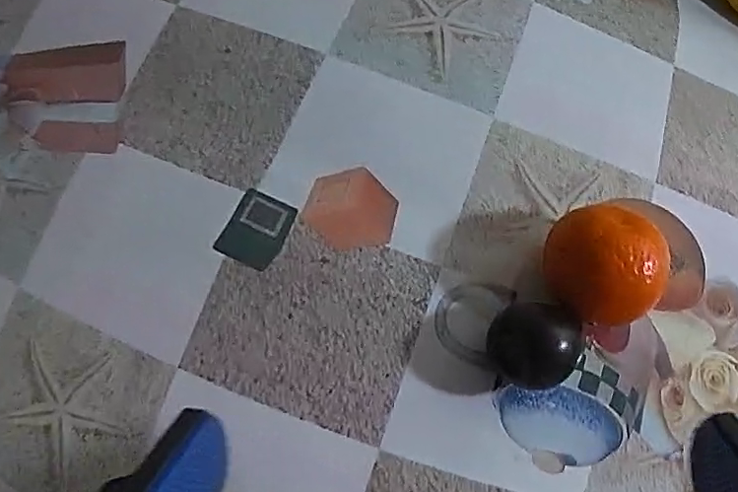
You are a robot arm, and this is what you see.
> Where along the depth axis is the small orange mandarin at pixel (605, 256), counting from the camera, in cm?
around 17.3 cm
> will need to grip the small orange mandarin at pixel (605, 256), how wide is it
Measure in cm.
around 4.0 cm
